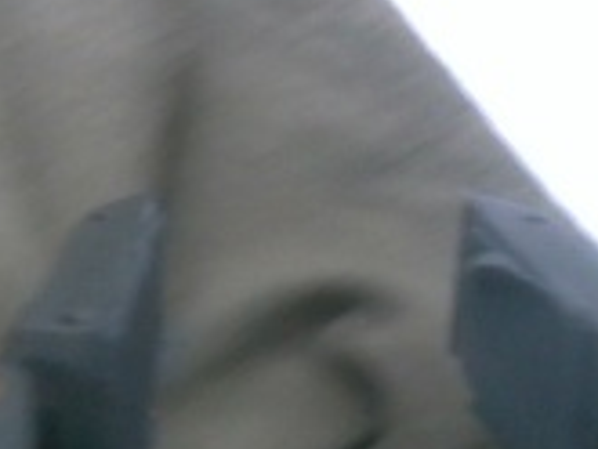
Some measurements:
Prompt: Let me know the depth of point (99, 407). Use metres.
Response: 0.073 m.

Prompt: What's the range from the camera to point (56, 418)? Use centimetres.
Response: 7.4 cm.

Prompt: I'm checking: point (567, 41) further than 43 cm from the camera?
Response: No.

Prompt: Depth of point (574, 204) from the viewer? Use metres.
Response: 0.213 m.

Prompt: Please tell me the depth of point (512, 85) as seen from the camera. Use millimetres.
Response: 230 mm.

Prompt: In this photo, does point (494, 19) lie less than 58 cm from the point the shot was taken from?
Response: Yes.

